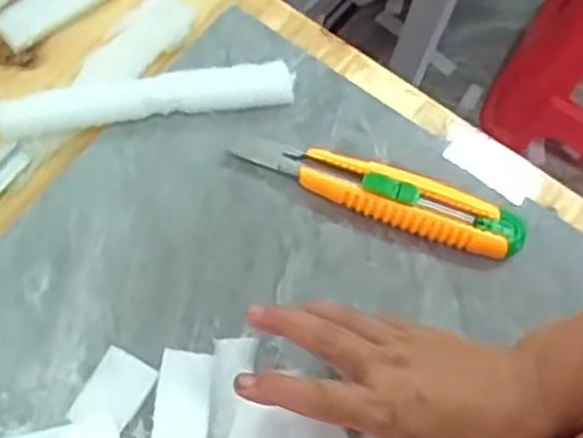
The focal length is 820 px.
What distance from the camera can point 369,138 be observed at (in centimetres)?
54.7

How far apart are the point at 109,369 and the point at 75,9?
0.900ft

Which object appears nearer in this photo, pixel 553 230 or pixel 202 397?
pixel 202 397

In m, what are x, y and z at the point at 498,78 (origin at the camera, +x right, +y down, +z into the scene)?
(0.382, -0.258, 1.537)

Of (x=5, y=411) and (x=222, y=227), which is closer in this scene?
(x=5, y=411)

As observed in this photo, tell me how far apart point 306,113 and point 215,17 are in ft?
0.34

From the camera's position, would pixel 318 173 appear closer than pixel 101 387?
No

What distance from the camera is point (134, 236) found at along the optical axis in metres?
0.50

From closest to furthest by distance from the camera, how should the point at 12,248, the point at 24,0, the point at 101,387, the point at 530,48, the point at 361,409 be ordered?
the point at 361,409, the point at 101,387, the point at 12,248, the point at 24,0, the point at 530,48

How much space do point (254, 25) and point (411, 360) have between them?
281 millimetres

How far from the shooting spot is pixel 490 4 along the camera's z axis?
1592 mm

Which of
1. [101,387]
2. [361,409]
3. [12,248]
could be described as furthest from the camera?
[12,248]

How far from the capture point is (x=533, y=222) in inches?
20.29

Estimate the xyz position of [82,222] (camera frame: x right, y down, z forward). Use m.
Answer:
(-0.128, 0.002, 0.496)

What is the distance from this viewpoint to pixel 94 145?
518 mm

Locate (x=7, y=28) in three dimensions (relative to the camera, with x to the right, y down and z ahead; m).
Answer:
(-0.195, -0.131, 0.557)

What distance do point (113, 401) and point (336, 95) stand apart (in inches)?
9.85

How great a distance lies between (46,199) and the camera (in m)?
0.50

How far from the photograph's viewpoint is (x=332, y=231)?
0.51 m

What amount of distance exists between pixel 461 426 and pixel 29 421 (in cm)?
23.2

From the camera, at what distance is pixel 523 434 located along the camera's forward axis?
1.225 ft

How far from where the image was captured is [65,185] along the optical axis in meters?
0.51

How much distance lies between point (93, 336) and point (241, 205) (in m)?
0.12
